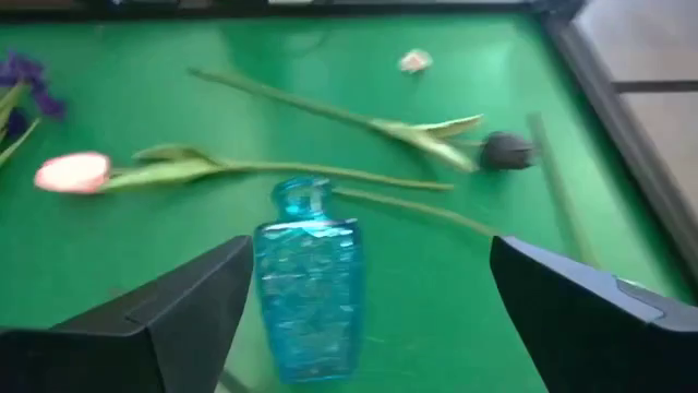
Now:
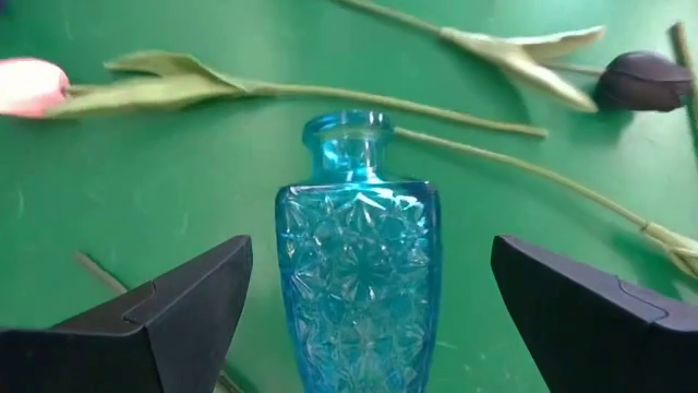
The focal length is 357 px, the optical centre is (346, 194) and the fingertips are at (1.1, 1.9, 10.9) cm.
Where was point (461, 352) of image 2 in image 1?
[388, 344]
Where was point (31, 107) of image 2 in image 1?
[86, 185]
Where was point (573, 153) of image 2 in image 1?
[467, 201]
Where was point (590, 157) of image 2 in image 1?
[479, 203]
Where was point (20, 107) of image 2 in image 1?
[78, 185]
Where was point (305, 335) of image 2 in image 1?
[275, 319]
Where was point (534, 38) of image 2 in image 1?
[434, 124]
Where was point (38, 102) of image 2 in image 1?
[91, 181]
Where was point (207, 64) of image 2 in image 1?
[206, 152]
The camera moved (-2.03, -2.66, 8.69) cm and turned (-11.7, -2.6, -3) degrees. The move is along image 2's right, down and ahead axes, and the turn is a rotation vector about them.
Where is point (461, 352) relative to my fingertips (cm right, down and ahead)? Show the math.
Same point in image 1: (388, 344)
Lens distortion: small
Without the rotation = (388, 344) rotated by (11.7, 2.6, 3) degrees = (396, 267)
Shift in y = 267 - 352 = -85 px
Pixels from centre = 267 - 194 = 73 px
Depth = (focal length · move down - pixels from centre · move ahead) / shift = (357 · (-2.66) - 73 · 8.69) / (-85) = (-949.62 - 634.37) / (-85) = -1583.99 / (-85) = 18.6 cm
Right of the camera = (x - centre x) · depth / focal length = (461 - 346) · 18.6 / 357 = 6.0 cm
Down from the camera = (y - centre y) · depth / focal length = (352 - 194) · 18.6 / 357 = 8.2 cm
From the fingertips = (right, down, depth) - fingertips = (6.0, 8.2, 18.6) - (1.1, 1.9, 10.9) = (4.9, 6.3, 7.7) cm
If I closed now, would that point be between the fingertips? no
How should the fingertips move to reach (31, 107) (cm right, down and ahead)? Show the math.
Same point in image 1: (86, 185)
Lens distortion: small
Without the rotation = (86, 185) rotated by (11.7, 2.6, 3) degrees = (106, 99)
Shift in x = 106 - 31 = 75 px
Pixels from centre = 106 - 346 = -240 px
Depth = (focal length · move right - pixels from centre · move ahead) / shift = (357 · (-2.03) - (-240) · 8.69) / 75 = (-724.71 - (-2085.6)) / 75 = 1360.89 / 75 = 18.1 cm
Right of the camera ≈ -16.3 cm
Down from the camera ≈ -4.4 cm
From the fingertips = (right, down, depth) - fingertips = (-16.3, -4.4, 18.1) - (1.1, 1.9, 10.9) = (-17.4, -6.3, 7.2) cm
If I closed now, would that point be between the fingertips? no
